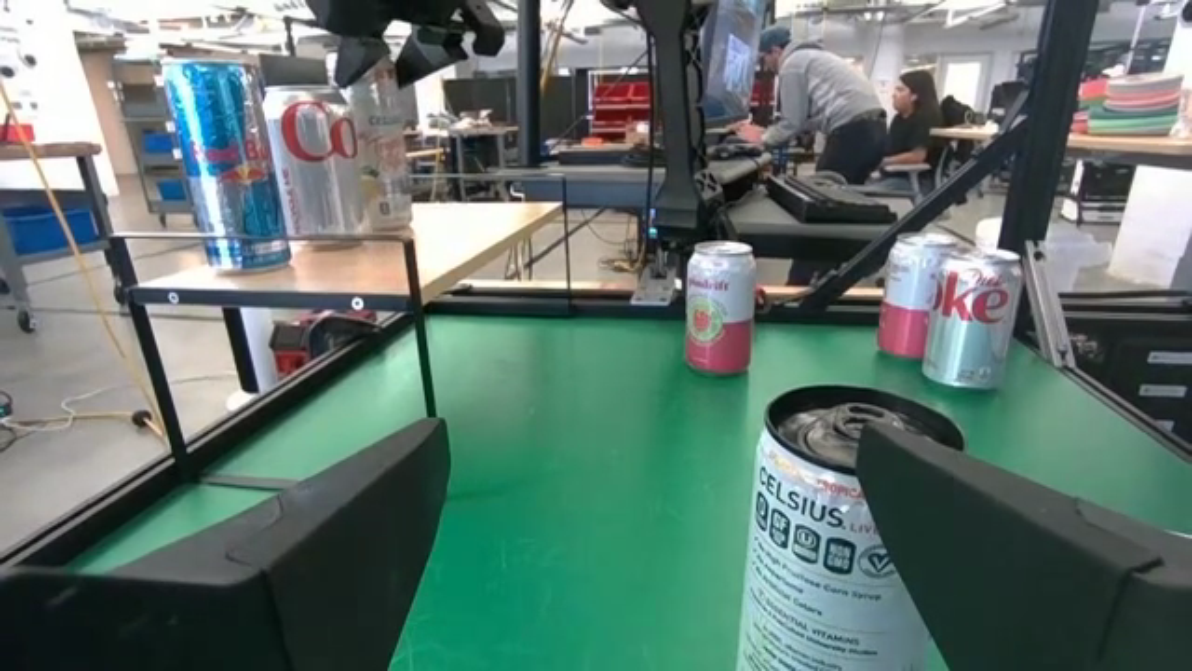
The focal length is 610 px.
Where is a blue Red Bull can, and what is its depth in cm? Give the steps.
Location: (213, 86)
Edges: (209, 62), (244, 270)
Apparent size = √((244 - 209)² + (270 - 62)²) = 211 px
Physical size ≈ 13.0 cm
Distance = focal length · physical size / apparent size = 610 · 13.0 / 211 = 37.6 cm
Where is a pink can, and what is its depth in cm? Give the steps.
Location: (921, 250)
Edges: (891, 353), (928, 234)
Apparent size = √((928 - 891)² + (353 - 234)²) = 125 px
Physical size ≈ 12.0 cm
Distance = focal length · physical size / apparent size = 610 · 12.0 / 125 = 58.6 cm
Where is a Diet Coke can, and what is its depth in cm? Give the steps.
Location: (975, 310)
Edges: (959, 387), (987, 250)
Apparent size = √((987 - 959)² + (387 - 250)²) = 140 px
Physical size ≈ 12.3 cm
Distance = focal length · physical size / apparent size = 610 · 12.3 / 140 = 53.6 cm
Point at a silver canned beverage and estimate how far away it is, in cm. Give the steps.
Location: (308, 114)
Edges: (304, 87), (330, 234)
Apparent size = √((330 - 304)² + (234 - 87)²) = 149 px
Physical size ≈ 10.9 cm
Distance = focal length · physical size / apparent size = 610 · 10.9 / 149 = 44.6 cm
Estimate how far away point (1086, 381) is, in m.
0.538
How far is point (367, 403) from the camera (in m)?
0.543
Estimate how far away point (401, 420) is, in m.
0.514
